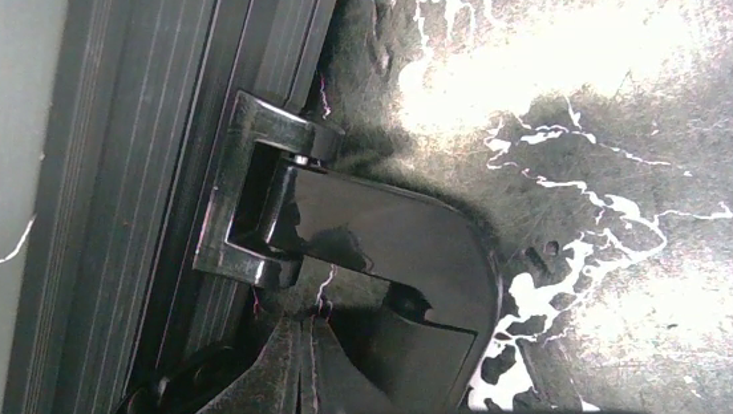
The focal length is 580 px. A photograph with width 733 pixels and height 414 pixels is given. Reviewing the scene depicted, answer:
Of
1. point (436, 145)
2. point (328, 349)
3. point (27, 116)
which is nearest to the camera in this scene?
point (27, 116)

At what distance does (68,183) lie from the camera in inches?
2.94

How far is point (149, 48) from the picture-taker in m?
0.081

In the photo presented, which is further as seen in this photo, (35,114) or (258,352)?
(258,352)

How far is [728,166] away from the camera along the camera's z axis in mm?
128

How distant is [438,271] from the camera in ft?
0.408

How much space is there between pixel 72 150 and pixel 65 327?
0.029m

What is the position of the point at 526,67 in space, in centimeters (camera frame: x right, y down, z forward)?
(3.6, -3.1, 13.7)

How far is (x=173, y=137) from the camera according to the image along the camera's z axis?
0.304 feet

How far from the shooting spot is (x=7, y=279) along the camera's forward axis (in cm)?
7.1

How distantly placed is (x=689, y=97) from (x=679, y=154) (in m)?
0.012

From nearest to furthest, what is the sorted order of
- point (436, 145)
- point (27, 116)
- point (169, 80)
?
point (27, 116)
point (169, 80)
point (436, 145)

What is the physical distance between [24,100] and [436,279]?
0.085 meters

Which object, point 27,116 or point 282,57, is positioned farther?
point 282,57

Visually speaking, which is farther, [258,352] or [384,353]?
[258,352]

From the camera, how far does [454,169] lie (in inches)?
5.64

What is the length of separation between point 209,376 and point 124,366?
0.107ft

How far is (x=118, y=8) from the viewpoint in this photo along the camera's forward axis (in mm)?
73

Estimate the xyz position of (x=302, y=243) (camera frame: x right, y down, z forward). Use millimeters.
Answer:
(-13, 7, 114)

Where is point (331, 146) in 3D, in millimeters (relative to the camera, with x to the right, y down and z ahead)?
(-7, -11, 111)

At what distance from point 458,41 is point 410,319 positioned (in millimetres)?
65

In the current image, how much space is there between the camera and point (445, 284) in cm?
12.5

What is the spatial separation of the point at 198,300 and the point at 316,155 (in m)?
0.041
